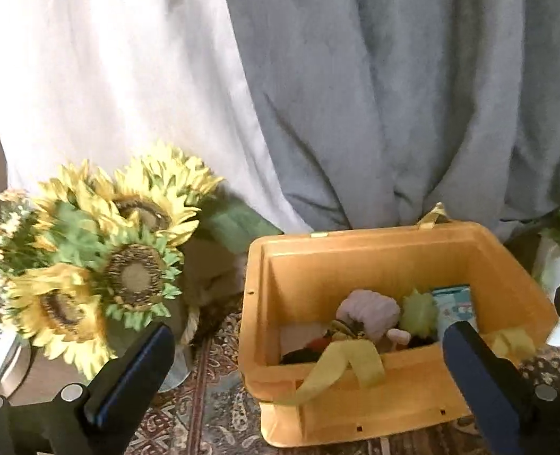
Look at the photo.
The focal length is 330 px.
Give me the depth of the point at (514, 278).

28 cm or so.

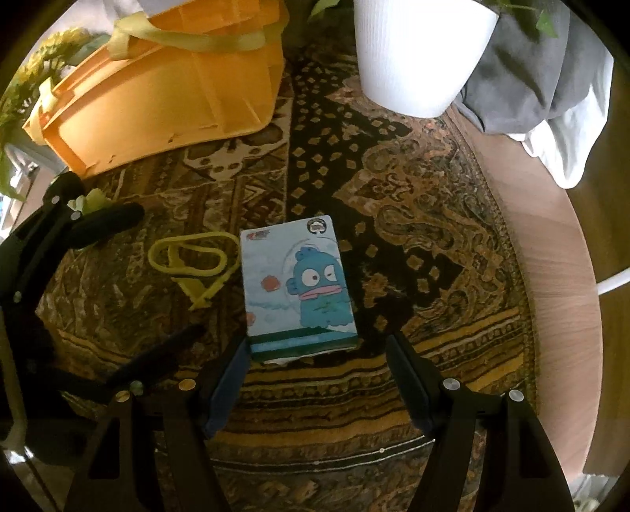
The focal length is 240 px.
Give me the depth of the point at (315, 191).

17 cm or so.

